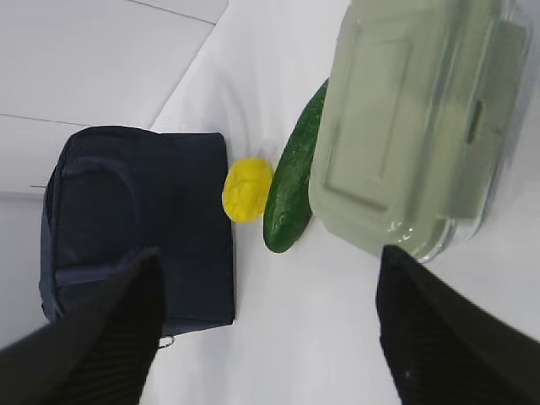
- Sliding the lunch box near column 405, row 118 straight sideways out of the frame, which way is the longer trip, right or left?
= left
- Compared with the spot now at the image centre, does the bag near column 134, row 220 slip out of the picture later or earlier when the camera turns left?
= later
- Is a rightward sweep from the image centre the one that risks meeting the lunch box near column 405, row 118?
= yes
